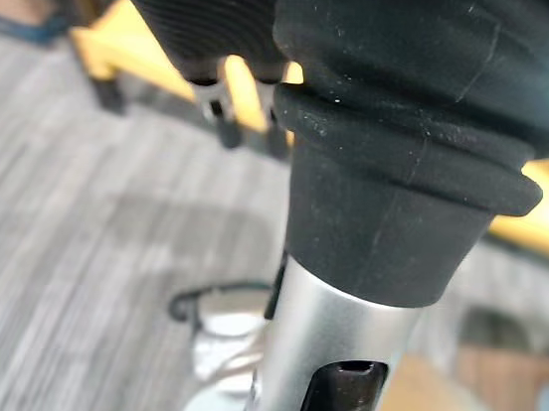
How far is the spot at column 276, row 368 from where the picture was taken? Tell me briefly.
Close to 10.2 cm.
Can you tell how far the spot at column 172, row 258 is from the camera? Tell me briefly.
I'd say 54.2 cm.
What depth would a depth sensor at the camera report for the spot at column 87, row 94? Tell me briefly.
That's 59.0 cm.
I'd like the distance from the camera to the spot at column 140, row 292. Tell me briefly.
Roughly 51.3 cm from the viewpoint.
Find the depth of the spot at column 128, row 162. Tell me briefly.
The camera is 57.4 cm from the spot at column 128, row 162.
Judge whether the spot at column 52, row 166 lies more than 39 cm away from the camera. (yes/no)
Yes
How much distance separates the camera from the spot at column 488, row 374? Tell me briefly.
Somewhere near 53.9 cm.
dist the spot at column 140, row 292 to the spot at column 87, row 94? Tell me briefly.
They're about 38.4 cm apart.
